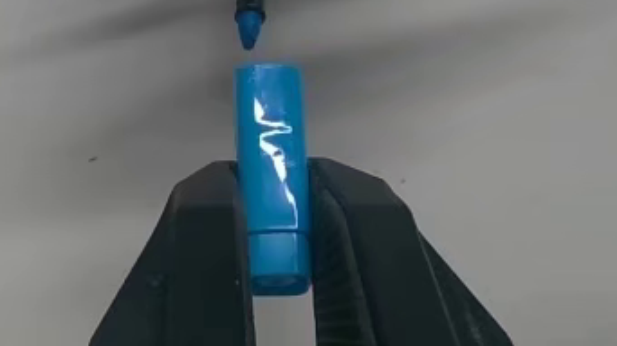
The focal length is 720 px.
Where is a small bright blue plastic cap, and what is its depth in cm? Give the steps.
Position in the image: (273, 181)
Opposite edges: (268, 63), (277, 295)
Size in pixels = sqrt((277 - 268)**2 + (295 - 63)**2) = 232 px
Physical size ~ 3.3 cm
Depth = focal length * physical size / size in pixels = 720 * 3.3 / 232 = 10.2 cm
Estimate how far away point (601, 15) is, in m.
0.17
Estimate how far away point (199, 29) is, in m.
0.23
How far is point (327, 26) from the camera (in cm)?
20.2
